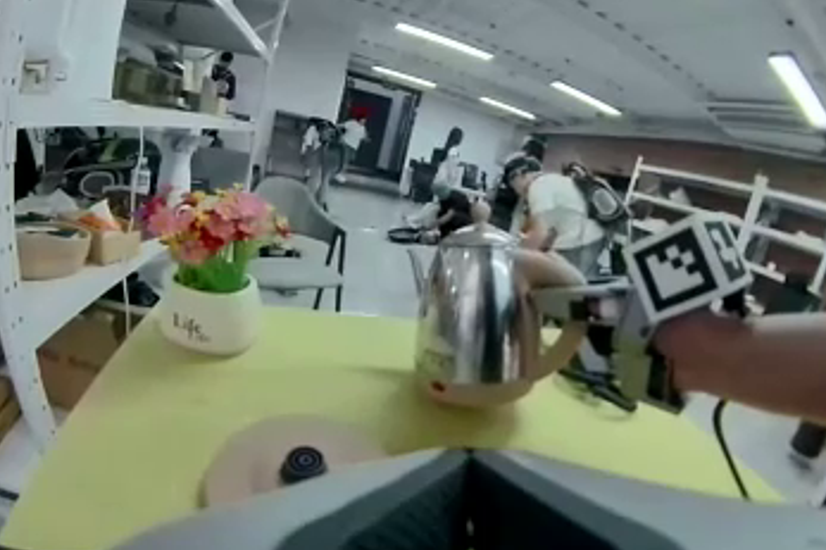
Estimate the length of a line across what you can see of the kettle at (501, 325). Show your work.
Real size: about 18.9 cm
Endpoints: (501, 232), (501, 403)
Size in the image = 403 - 232 = 171 px
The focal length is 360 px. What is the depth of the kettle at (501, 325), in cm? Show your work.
Depth = focal length * real size / size in the image = 360 * 18.9 / 171 = 39.8 cm
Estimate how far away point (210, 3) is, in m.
0.908
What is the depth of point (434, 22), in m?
4.182
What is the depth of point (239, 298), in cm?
39.2
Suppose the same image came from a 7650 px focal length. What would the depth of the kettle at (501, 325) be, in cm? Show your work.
Depth = focal length * real size / size in the image = 7650 * 18.9 / 171 = 845.5 cm
